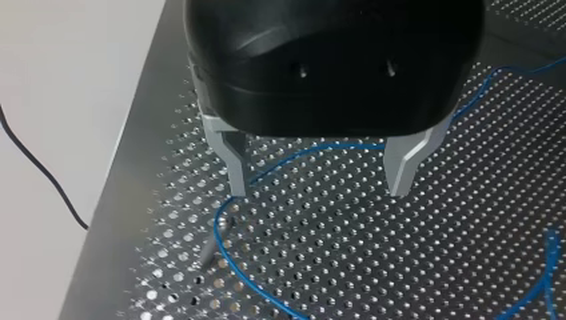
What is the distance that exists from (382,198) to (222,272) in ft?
0.696

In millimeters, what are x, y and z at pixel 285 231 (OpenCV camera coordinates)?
(-3, 64, 443)

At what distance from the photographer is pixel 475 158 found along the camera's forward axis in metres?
0.560

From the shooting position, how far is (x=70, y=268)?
1.223 feet

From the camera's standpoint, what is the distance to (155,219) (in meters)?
0.408

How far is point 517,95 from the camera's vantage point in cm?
62.9

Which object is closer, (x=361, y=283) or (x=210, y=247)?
(x=210, y=247)

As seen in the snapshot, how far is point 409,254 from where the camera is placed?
0.479 meters

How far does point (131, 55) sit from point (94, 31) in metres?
0.049

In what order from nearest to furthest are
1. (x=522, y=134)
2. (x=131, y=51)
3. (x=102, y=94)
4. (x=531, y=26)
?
(x=102, y=94) < (x=131, y=51) < (x=522, y=134) < (x=531, y=26)

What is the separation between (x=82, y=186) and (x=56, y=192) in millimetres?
23

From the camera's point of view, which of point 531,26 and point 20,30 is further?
point 531,26

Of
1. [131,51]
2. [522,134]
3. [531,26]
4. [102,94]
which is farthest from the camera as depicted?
[531,26]

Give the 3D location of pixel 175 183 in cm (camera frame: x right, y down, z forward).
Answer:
(-11.8, 1.1, 42.7)

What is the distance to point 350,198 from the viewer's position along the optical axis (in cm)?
48.1

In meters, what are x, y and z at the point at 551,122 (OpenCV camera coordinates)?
(0.410, -0.079, 0.631)

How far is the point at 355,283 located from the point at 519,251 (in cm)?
24.0

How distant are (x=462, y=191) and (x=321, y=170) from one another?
197mm

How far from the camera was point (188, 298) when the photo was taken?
39.2cm

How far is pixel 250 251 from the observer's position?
1.393 ft

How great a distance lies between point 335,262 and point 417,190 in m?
0.148

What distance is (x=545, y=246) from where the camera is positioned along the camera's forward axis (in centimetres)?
54.1

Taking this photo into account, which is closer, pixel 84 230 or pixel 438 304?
pixel 84 230
